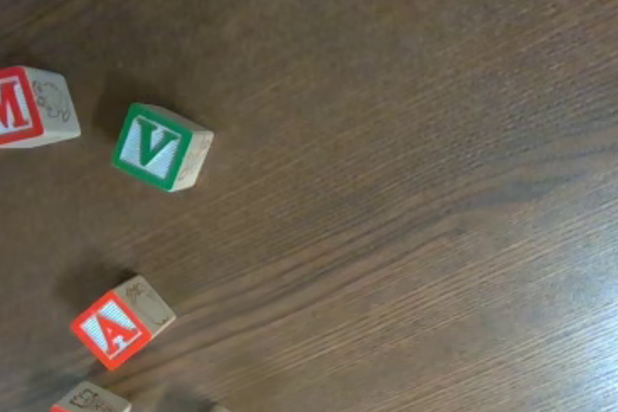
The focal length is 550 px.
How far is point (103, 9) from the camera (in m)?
0.256
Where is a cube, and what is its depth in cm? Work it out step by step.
Location: (21, 95)
Edges: (11, 68), (30, 147)
Apparent size = √((30 - 11)² + (147 - 68)²) = 81 px
Real size ≈ 3.4 cm
Distance = focal length · real size / apparent size = 550 · 3.4 / 81 = 23.1 cm
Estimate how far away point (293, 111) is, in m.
0.264
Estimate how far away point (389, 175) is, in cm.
26.9
